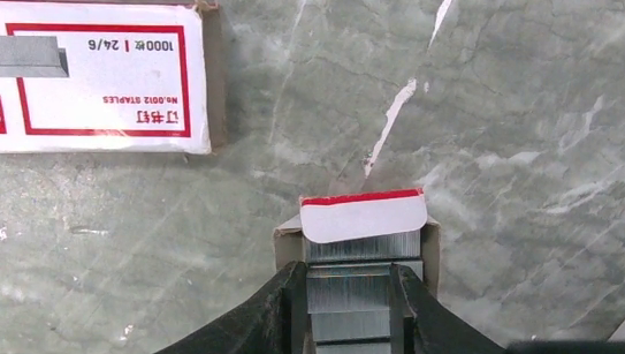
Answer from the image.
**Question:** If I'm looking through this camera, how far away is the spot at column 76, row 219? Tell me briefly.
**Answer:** Around 0.159 m.

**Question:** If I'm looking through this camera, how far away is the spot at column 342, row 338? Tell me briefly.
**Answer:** Around 0.155 m.

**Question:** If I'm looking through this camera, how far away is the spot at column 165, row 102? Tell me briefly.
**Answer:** Around 0.132 m.

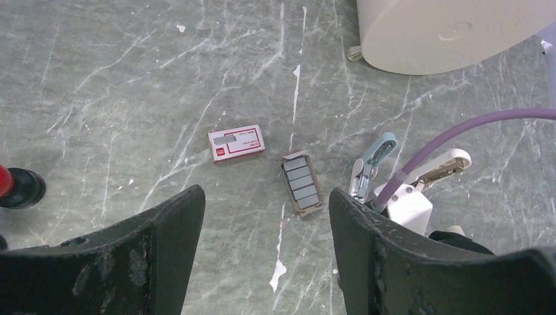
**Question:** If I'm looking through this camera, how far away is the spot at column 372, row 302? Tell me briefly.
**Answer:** Around 0.083 m.

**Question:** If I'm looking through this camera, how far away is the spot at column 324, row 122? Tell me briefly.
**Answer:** Around 0.435 m.

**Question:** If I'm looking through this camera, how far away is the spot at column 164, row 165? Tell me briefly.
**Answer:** Around 0.349 m.

